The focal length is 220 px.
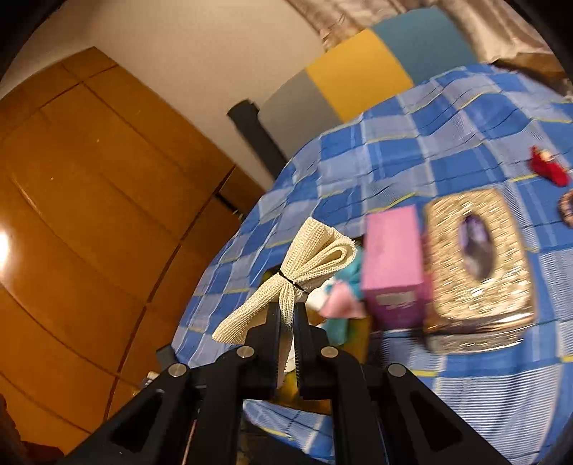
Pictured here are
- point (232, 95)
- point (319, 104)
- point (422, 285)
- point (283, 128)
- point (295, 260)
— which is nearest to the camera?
point (295, 260)

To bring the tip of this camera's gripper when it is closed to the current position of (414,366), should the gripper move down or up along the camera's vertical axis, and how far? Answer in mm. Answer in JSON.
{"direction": "down", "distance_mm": 106}

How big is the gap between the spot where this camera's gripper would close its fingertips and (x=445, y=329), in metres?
0.143

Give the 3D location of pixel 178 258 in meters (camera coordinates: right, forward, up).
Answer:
(-0.558, 1.064, -0.044)

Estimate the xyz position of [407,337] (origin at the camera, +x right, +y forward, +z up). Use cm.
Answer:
(16.1, 24.0, -11.5)

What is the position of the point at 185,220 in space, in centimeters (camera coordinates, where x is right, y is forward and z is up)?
(-55.9, 114.9, 16.8)

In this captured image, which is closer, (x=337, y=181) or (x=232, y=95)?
(x=337, y=181)

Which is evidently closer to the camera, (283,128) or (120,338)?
(120,338)

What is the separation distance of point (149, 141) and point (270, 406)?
1.442 metres

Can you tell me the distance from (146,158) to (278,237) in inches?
39.00

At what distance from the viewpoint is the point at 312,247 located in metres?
0.112

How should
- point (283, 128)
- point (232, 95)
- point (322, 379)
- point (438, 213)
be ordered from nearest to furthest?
point (322, 379), point (438, 213), point (283, 128), point (232, 95)

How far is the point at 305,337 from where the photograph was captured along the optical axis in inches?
3.28

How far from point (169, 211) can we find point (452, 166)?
123.9 centimetres

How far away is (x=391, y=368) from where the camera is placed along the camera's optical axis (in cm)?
6.2

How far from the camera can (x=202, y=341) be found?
2.080ft

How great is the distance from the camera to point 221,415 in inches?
1.75

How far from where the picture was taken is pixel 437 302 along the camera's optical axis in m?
0.158

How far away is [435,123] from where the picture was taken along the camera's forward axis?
46.0 centimetres

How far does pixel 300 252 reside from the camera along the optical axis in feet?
0.366

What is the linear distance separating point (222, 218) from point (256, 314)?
1.311 metres

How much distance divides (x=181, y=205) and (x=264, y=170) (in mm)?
690

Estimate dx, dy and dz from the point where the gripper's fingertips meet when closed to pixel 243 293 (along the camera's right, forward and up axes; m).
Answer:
(-0.122, 0.509, -0.091)

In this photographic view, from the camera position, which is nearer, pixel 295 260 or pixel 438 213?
pixel 295 260

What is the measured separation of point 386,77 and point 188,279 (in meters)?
1.346

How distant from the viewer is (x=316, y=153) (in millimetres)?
767

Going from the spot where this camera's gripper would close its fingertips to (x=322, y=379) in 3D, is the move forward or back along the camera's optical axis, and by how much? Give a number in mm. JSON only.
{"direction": "back", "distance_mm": 65}
